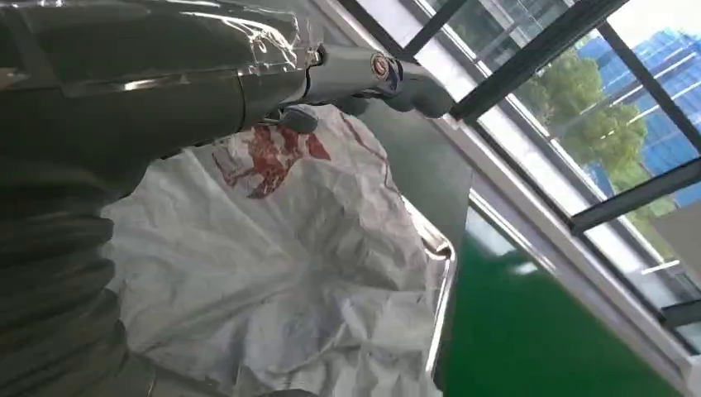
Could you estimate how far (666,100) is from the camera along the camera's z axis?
2053mm

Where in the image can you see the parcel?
[281,274]

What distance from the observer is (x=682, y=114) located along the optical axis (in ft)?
6.749

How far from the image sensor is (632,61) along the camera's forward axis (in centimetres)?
203.0

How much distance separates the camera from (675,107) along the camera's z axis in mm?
2050

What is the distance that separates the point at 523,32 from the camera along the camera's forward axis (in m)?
2.079

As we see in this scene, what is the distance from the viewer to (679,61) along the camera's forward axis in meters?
1.947

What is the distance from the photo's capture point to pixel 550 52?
80.97 inches
